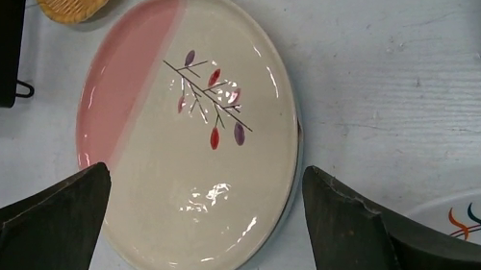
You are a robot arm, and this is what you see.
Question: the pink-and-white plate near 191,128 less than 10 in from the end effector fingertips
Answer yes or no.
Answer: Yes

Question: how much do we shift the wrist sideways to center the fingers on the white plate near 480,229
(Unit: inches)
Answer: Right 5 in

